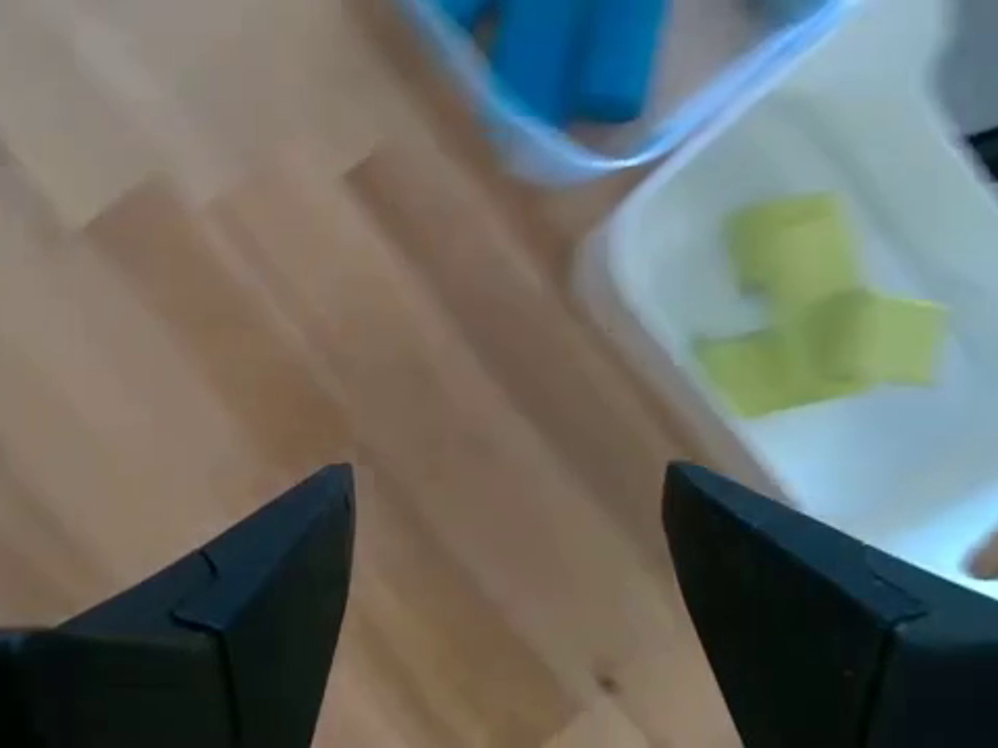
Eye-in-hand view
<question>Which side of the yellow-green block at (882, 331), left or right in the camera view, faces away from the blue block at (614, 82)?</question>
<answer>Right.</answer>
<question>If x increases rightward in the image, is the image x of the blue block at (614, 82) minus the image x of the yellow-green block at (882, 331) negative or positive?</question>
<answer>Negative.</answer>
